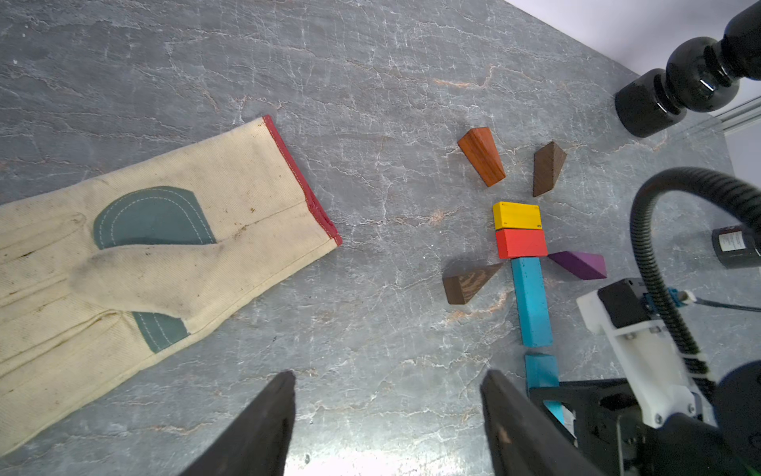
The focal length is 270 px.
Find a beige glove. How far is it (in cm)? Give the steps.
Location: (101, 308)
Endpoints: (76, 185), (174, 352)
Size in pixels = √((174 − 76)² + (352 − 185)²) = 194 px
True size ≈ 13.4 cm
Depth = focal length × true size ÷ size in pixels = 270 × 13.4 ÷ 194 = 18.6 cm
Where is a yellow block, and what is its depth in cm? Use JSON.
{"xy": [513, 215], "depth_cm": 31.3}
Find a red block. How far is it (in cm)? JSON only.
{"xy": [519, 243], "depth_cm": 30.6}
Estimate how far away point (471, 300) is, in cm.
28.7
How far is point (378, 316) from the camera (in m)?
0.25
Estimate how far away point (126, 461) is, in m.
0.18
